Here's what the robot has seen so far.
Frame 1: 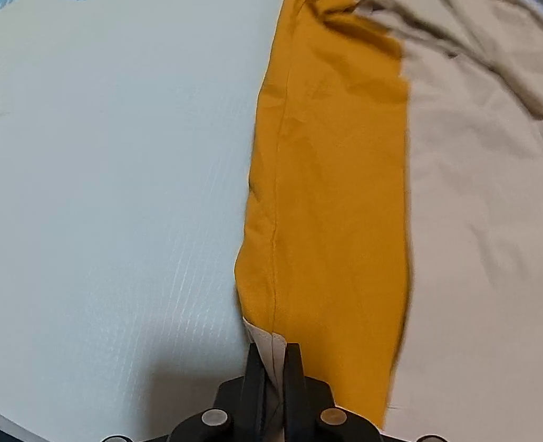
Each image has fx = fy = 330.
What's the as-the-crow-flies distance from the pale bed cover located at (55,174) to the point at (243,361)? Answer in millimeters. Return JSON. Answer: {"value_mm": 166}
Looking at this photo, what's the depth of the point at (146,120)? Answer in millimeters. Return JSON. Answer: {"value_mm": 201}
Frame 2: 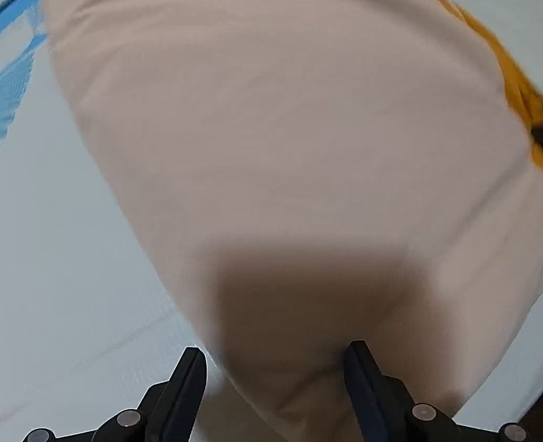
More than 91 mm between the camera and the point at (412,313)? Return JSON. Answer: {"value": true}
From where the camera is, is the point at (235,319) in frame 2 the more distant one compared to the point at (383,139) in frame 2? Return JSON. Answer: {"value": false}
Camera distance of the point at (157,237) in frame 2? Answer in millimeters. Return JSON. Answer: {"value_mm": 161}
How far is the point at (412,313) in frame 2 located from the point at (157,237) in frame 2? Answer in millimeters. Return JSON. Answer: {"value_mm": 134}
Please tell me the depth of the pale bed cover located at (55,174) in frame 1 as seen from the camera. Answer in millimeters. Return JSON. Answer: {"value_mm": 178}
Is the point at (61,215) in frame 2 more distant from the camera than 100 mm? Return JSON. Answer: {"value": true}
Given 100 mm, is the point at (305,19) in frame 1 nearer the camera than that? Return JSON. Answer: {"value": false}
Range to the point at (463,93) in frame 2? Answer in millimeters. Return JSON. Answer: {"value_mm": 177}
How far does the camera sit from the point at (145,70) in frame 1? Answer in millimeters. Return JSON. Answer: {"value_mm": 222}
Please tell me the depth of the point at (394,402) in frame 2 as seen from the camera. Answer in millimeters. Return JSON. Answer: {"value_mm": 78}
